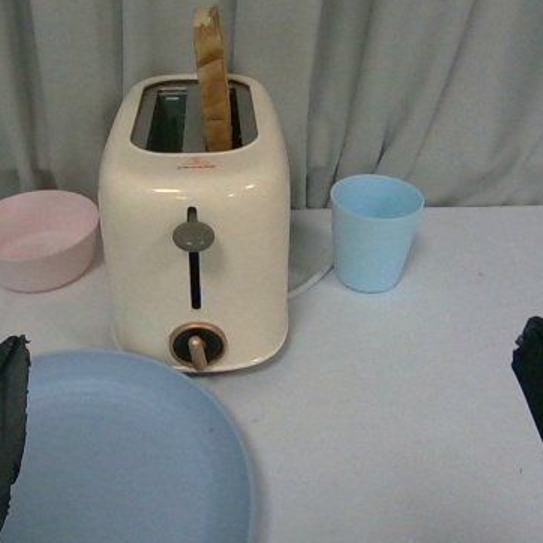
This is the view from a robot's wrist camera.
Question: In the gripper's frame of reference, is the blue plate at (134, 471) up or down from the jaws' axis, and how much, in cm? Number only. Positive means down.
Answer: 25.8

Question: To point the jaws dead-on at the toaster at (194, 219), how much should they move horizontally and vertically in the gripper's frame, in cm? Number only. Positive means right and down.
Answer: -1.2, 12.0

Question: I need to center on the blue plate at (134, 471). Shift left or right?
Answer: left

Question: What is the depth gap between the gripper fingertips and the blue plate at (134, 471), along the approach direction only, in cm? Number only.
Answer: 16.0

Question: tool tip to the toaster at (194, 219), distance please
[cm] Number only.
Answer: 26.3

